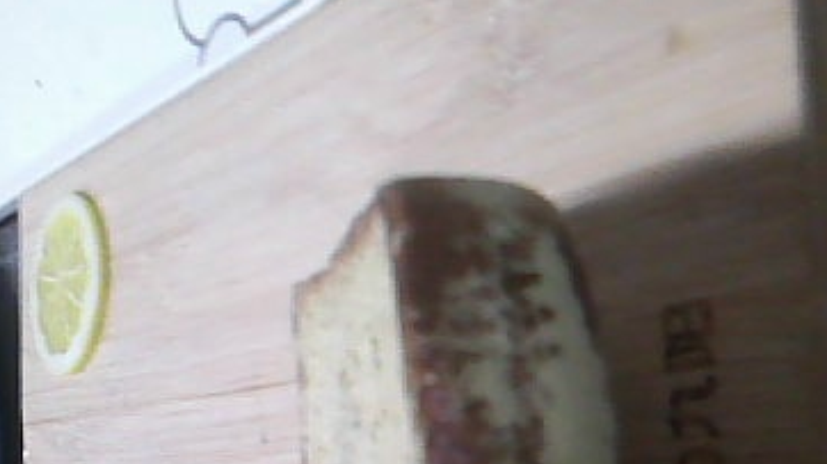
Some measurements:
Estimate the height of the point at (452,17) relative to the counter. 1.5 centimeters
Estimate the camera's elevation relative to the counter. 15.7 centimeters
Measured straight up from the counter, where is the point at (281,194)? 1.5 centimeters
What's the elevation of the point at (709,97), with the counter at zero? 1.7 centimeters
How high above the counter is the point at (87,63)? 0.0 centimeters
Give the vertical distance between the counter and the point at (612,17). 1.6 centimeters
